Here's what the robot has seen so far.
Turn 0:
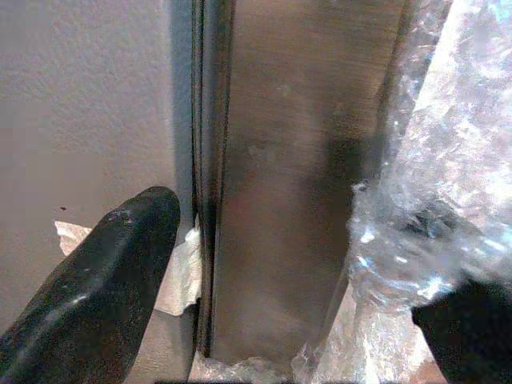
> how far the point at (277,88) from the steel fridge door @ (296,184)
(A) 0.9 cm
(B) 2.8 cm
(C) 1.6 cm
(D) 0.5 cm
B
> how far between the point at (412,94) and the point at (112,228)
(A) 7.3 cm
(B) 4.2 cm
A
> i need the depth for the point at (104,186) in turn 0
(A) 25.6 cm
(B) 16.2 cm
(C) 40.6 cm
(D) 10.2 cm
D
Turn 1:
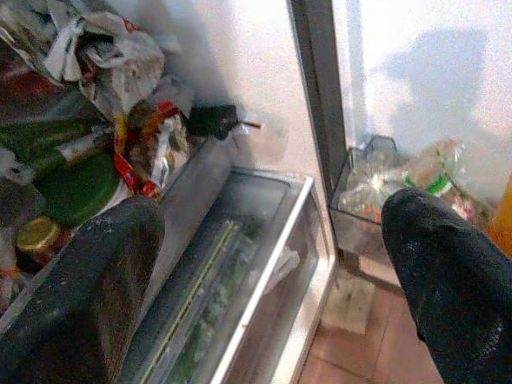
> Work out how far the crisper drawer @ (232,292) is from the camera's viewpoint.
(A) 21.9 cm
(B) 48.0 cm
B
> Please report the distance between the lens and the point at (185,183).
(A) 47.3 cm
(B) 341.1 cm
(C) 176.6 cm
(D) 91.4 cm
A
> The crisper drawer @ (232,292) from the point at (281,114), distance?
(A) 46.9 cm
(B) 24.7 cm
B
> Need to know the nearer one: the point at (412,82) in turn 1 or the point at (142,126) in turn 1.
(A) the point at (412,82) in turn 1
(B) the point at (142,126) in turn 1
A
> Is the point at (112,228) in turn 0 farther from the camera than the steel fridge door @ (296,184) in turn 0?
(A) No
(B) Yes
A
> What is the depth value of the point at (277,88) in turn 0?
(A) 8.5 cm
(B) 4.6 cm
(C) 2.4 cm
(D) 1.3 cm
A
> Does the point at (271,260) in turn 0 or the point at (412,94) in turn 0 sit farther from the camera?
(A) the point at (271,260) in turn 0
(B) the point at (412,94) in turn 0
A
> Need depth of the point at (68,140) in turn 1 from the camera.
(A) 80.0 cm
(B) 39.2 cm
B
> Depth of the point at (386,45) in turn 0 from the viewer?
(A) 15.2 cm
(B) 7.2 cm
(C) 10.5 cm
B
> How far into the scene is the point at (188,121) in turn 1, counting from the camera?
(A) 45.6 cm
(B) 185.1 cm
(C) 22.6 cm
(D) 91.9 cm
A
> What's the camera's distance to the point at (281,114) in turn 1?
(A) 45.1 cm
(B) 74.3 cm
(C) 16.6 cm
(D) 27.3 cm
A
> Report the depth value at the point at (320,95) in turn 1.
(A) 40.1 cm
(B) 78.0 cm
A
